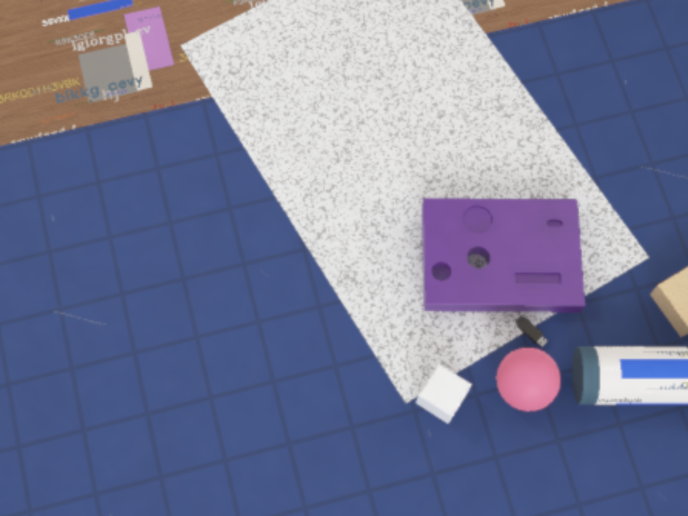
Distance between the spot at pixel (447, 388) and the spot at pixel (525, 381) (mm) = 70
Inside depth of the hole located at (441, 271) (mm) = 9
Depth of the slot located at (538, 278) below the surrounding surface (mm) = 6
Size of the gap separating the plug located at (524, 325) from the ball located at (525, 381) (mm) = 19
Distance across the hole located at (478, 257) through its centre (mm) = 22
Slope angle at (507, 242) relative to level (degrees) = 0
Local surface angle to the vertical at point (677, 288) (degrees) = 90
